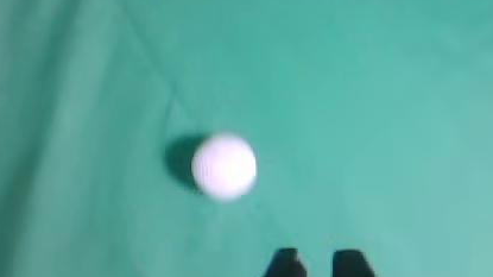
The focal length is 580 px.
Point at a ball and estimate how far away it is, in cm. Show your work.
Position in the image: (223, 167)
Opposite edges: (223, 134), (223, 200)
Span in pixels = 200 − 134 = 66 px
True span ≈ 4.4 cm
Distance = focal length × true span ÷ span in pixels = 580 × 4.4 ÷ 66 = 38.7 cm
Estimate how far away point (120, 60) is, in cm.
48.5
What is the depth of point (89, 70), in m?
0.474
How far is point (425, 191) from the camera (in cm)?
41.5
